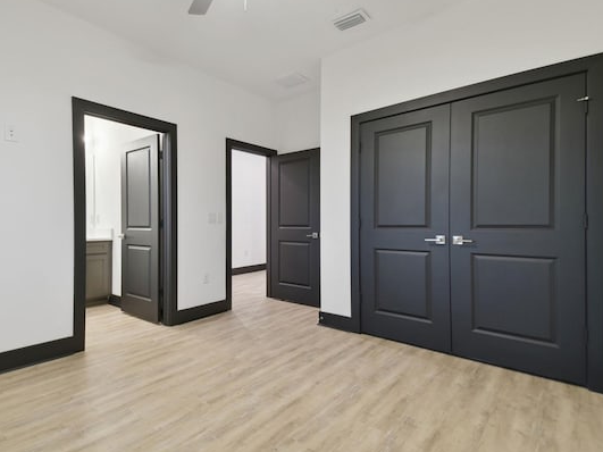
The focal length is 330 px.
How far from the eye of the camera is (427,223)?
9.54 ft

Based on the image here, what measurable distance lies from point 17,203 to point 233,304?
8.69 ft

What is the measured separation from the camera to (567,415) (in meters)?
1.93

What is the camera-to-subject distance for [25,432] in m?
1.67

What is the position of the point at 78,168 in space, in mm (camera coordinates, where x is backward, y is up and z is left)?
(-2753, 488, 1896)

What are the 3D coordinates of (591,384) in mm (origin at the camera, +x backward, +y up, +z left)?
(-2219, -1022, -1864)

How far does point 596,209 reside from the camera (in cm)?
221

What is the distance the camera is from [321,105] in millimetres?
3586

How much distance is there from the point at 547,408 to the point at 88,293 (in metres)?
4.73

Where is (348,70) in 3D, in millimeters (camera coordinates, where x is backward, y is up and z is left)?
(-3396, 1572, -466)

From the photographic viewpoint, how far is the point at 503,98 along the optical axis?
257 centimetres

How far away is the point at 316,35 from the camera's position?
10.3 ft

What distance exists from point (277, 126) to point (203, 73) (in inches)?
50.4

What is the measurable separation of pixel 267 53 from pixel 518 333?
3.37 m

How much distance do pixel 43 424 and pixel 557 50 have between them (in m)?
3.94

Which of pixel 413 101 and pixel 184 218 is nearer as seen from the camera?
pixel 413 101

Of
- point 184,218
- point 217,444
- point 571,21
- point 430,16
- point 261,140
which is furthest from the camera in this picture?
point 261,140

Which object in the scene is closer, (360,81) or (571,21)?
(571,21)

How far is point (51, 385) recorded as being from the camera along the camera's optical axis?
2168mm

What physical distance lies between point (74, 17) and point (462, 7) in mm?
3220

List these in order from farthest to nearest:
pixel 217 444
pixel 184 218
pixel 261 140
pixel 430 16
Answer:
pixel 261 140 → pixel 184 218 → pixel 430 16 → pixel 217 444

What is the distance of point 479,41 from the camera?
2.67m
